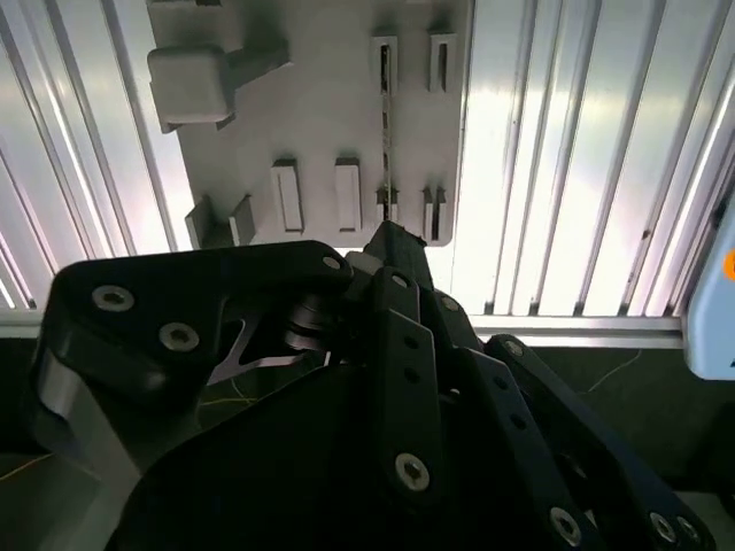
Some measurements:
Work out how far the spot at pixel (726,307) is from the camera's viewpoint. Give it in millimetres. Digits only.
357
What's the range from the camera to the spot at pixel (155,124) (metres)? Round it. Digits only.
0.34
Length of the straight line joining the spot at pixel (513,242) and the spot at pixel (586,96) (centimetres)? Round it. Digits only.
12
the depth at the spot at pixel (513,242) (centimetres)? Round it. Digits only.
38
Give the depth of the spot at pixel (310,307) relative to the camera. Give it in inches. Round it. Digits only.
4
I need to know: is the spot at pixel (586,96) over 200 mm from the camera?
yes
